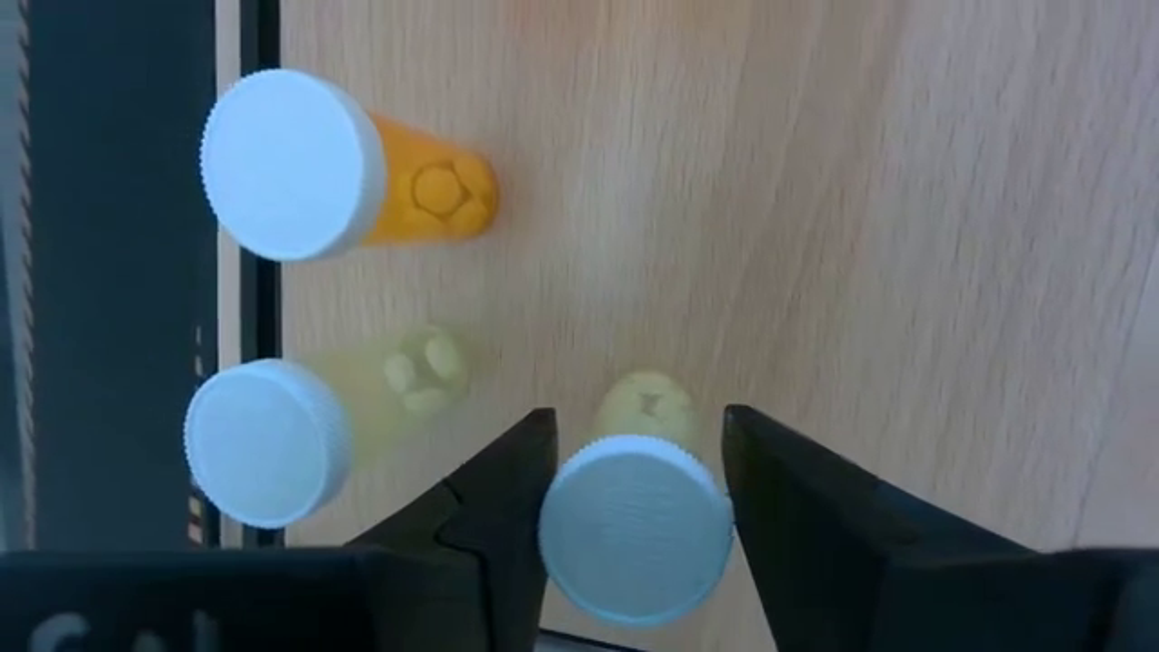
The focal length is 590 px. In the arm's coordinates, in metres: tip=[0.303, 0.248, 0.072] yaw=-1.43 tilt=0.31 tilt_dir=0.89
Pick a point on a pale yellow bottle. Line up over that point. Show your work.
Pale yellow bottle: at (638, 517)
Spot straight below the gripper: (639, 433)
Error right in the image ≈ 0.004 m
Error up in the image ≈ -0.001 m
Image right, in the arm's axes = (cos(yaw), sin(yaw)) = (cos(-1.43), sin(-1.43)) = (0.140, -0.990)
Image up, in the arm's axes = (-sin(yaw), cos(yaw)) = (0.990, 0.140)
Move = error right * image right + error up * image up = 0.004 * (0.140, -0.990) + (-0.001) * (0.990, 0.140) = (0.000, -0.004) m
Goal = tip + move = (0.303, 0.248) + (0.000, -0.004) = (0.303, 0.244) m
Distance to move = sqrt(0.000^2 + (-0.004)^2) = 0.004 m
Lined up before the move (within 0.02 m)? 0.004 < 0.02, so yes
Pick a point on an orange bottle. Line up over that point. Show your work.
Orange bottle: at (297, 167)
Spot straight below the gripper: (639, 433)
Error right in the image ≈ -0.041 m
Error up in the image ≈ 0.045 m
Image right, in the arm's axes = (cos(yaw), sin(yaw)) = (cos(-1.43), sin(-1.43)) = (0.140, -0.990)
Image up, in the arm's axes = (-sin(yaw), cos(yaw)) = (0.990, 0.140)
Move = error right * image right + error up * image up = -0.041 * (0.140, -0.990) + 0.045 * (0.990, 0.140) = (0.039, 0.047) m
Goal = tip + move = (0.303, 0.248) + (0.039, 0.047) = (0.342, 0.295) m
Distance to move = sqrt(0.039^2 + 0.047^2) = 0.061 m
Lined up before the move (within 0.02 m)? 0.061 >= 0.02, so no
